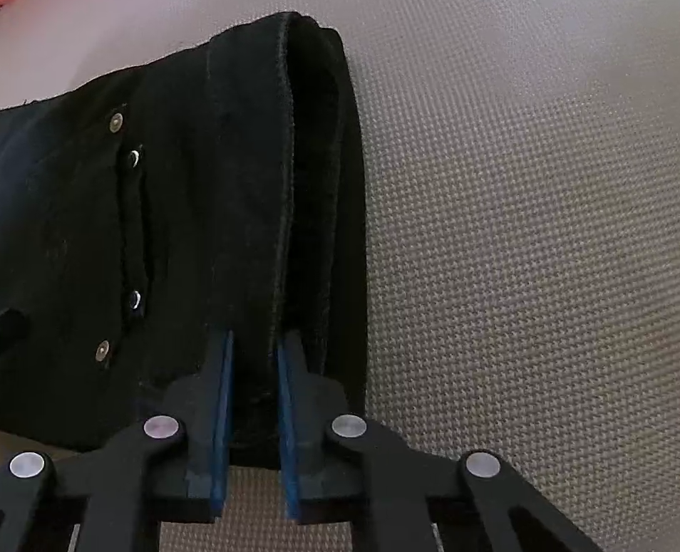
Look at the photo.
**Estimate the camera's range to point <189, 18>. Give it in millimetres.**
254 mm from the camera.

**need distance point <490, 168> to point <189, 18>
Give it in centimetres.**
Approximately 22.8 cm.

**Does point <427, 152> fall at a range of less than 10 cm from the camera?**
No

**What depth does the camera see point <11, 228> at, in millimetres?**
Roughly 209 mm from the viewpoint.

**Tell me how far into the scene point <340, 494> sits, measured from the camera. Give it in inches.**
2.8 in from the camera.

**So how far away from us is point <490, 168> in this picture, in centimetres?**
It's roughly 17.4 cm from the lens.

